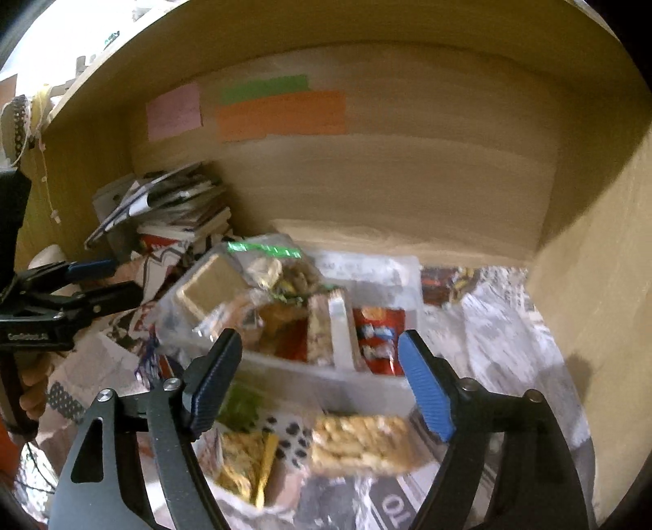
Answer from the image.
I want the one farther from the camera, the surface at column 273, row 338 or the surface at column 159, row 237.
surface at column 159, row 237

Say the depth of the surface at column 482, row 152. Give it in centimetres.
25.1

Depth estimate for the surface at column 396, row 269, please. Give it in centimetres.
37.1

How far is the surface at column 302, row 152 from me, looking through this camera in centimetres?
32.7

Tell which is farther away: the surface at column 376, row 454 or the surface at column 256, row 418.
surface at column 256, row 418

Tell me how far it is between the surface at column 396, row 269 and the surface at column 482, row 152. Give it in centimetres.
21.7

